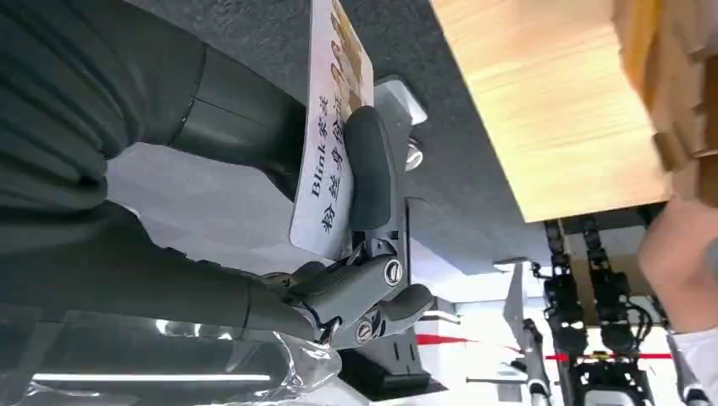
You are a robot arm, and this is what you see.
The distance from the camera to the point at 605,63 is 28 centimetres.
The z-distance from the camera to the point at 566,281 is 188 centimetres.
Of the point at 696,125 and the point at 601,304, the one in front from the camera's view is the point at 696,125.
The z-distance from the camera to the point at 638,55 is 20 centimetres.
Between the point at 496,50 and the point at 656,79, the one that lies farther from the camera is the point at 496,50.
